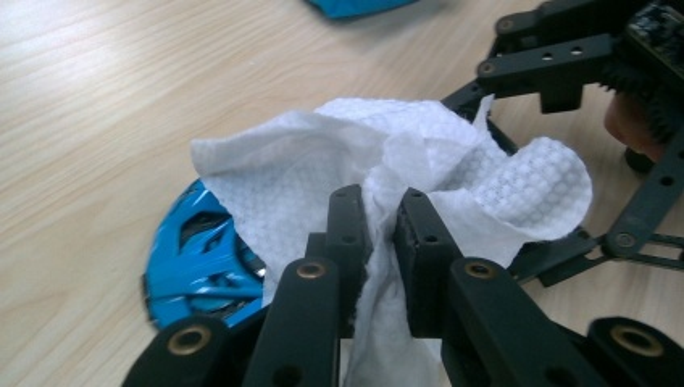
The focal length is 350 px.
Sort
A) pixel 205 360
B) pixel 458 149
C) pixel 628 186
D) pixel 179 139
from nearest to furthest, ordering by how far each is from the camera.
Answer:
pixel 205 360 < pixel 458 149 < pixel 179 139 < pixel 628 186

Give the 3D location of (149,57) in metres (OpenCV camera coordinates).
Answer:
(-0.103, -0.073, 0.187)

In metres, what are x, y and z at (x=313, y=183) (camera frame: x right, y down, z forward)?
(-0.008, -0.003, 0.102)

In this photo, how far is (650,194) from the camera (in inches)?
4.46

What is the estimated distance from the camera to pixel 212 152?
0.107 meters

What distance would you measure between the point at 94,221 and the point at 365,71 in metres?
0.158

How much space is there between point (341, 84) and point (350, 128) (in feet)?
0.347

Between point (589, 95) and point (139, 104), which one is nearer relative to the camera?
point (139, 104)

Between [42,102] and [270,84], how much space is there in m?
0.105

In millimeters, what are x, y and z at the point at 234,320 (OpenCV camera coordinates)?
(-31, 38, 103)

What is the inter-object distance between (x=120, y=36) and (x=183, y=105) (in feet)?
0.213

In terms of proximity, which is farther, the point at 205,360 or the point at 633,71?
the point at 633,71

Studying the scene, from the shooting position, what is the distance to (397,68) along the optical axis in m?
0.216

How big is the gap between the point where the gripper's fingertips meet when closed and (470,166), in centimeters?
3.3

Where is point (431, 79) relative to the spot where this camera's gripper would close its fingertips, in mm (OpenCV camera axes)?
(46, -77, 104)

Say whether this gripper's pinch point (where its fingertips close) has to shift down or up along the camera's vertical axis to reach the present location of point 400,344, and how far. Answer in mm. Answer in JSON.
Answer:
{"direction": "down", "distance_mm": 29}

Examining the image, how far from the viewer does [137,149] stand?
0.154 m

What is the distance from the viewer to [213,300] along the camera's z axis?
0.350ft

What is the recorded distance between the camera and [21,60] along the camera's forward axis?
17.1 centimetres

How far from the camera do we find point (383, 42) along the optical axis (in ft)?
0.750

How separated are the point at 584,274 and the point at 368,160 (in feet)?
0.411

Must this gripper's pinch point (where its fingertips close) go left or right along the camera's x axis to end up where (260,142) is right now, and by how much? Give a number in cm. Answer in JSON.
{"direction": "left", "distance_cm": 3.5}

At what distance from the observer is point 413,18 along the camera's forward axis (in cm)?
25.1

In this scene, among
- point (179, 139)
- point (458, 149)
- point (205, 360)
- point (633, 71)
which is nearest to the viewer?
point (205, 360)

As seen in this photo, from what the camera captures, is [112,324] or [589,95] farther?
[589,95]

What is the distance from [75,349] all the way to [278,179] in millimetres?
86

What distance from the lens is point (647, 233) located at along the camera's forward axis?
0.111 m
